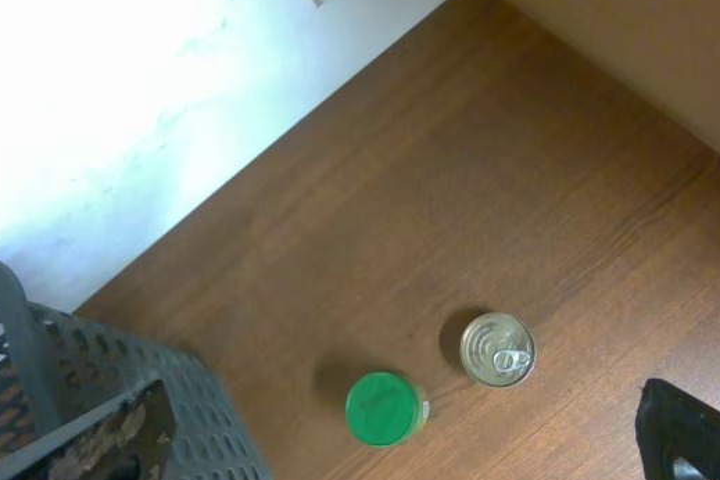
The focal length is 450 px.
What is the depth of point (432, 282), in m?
0.526
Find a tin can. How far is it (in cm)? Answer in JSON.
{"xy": [497, 337], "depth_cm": 46.1}
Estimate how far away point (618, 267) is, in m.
0.488
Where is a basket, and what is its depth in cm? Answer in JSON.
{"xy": [53, 362], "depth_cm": 29.7}
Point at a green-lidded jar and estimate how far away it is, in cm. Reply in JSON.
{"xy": [389, 407], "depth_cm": 41.2}
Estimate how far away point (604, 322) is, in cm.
47.3
